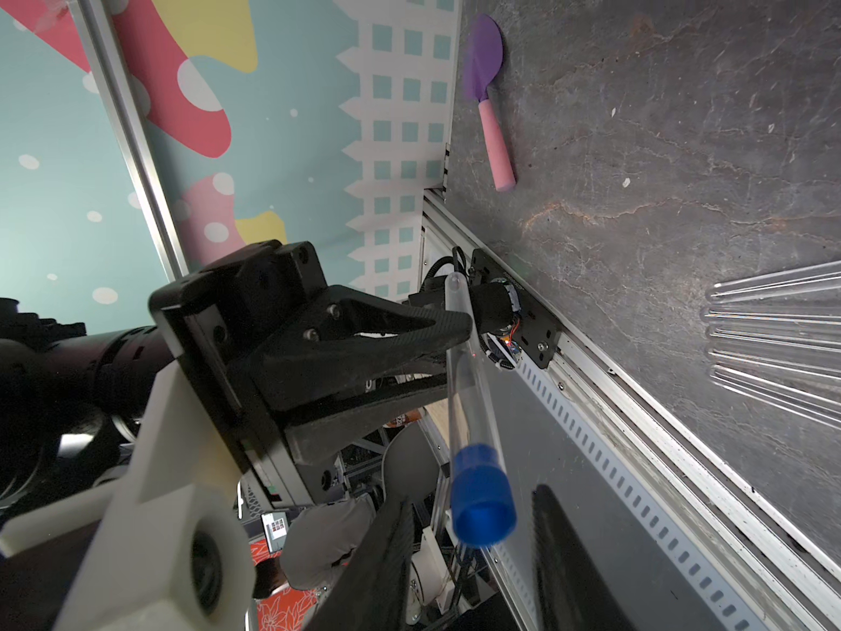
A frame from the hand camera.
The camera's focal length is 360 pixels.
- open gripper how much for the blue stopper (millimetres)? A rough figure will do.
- The real-world width of the blue stopper is close to 14 mm.
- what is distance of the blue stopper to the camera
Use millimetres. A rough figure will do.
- From where the picture was taken, the blue stopper is about 84 mm away.
